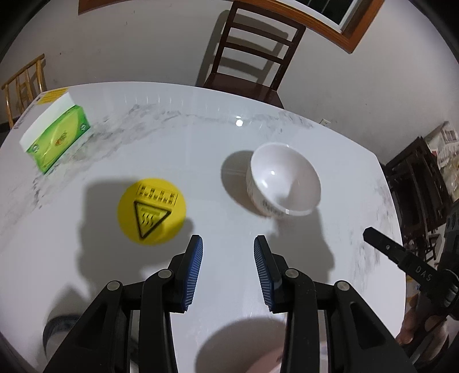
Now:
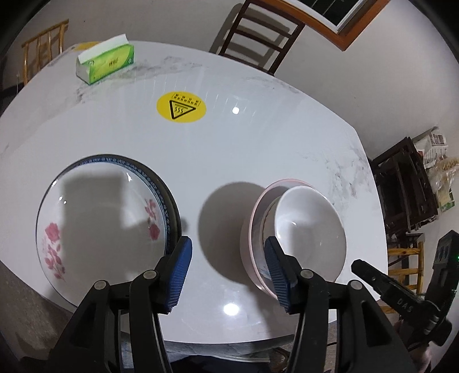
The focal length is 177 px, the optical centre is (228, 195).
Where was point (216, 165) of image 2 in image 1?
[207, 305]
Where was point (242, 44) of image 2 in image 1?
[236, 58]
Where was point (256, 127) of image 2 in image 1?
[260, 222]
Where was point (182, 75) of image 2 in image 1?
[150, 140]
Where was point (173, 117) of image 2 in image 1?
[141, 235]
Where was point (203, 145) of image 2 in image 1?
hidden
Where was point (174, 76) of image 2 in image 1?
[139, 146]
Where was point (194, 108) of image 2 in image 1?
[168, 211]
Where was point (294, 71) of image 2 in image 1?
[299, 82]
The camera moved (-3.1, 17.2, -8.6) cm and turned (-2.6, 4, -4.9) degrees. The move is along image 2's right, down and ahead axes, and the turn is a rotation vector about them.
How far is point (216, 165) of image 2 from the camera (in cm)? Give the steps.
Same point in image 1: (207, 305)
Lens distortion: too large to triangulate
Depth by eye ≈ 27.6 cm
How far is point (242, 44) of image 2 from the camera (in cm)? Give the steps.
Same point in image 1: (236, 58)
Lens distortion: too large to triangulate
Depth by eye ≈ 78.7 cm
